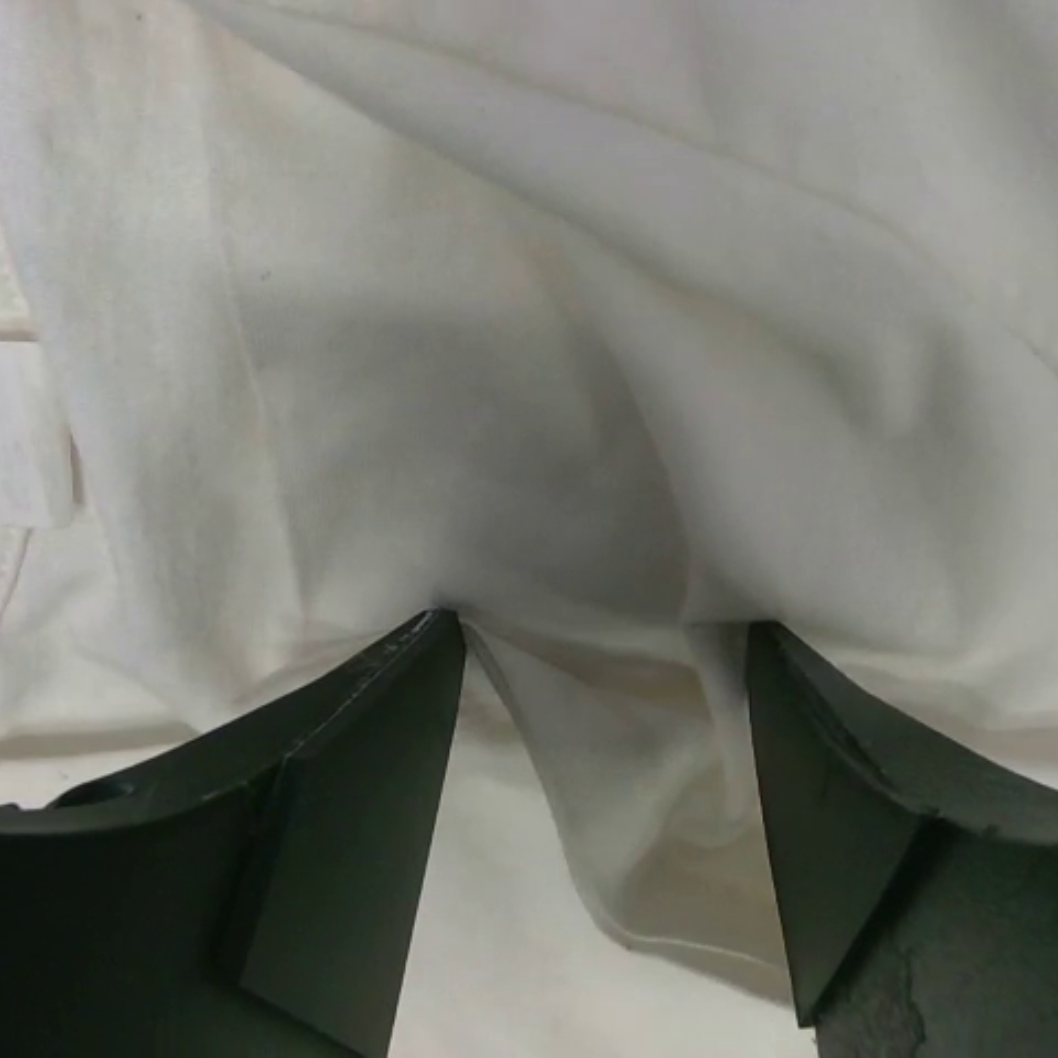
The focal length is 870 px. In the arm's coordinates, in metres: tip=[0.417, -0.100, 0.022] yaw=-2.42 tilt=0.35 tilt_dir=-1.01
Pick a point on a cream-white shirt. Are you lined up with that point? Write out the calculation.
Cream-white shirt: pixel (657, 444)
Going straight down, the gripper lands at: (600, 614)
Offset right in the image ≈ 0.010 m
Offset up in the image ≈ 0.033 m
Image right, in the arm's axes = (cos(yaw), sin(yaw)) = (cos(-2.42), sin(-2.42)) = (-0.751, -0.661)
Image up, in the arm's axes = (-sin(yaw), cos(yaw)) = (0.661, -0.751)
Move = offset right * image right + offset up * image up = 0.010 * (-0.751, -0.661) + 0.033 * (0.661, -0.751) = (0.014, -0.031) m
Target = tip + move = (0.417, -0.100) + (0.014, -0.031) = (0.431, -0.131) m
Distance to move = sqrt(0.014^2 + (-0.031)^2) = 0.034 m
Lined up (within 0.02 m)? 0.034 >= 0.02, so no
